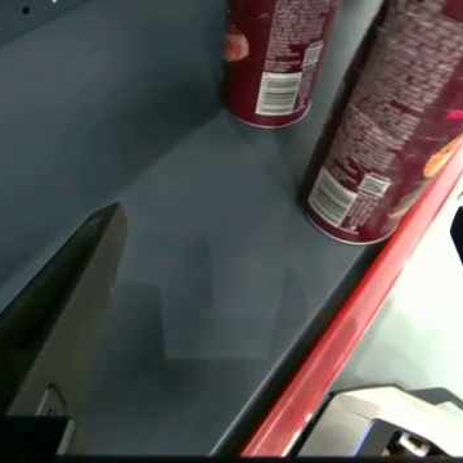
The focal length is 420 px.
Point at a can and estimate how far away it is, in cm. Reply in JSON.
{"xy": [277, 27], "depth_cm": 22.9}
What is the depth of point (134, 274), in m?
0.22
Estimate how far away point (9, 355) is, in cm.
7.4
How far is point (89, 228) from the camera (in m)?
0.11
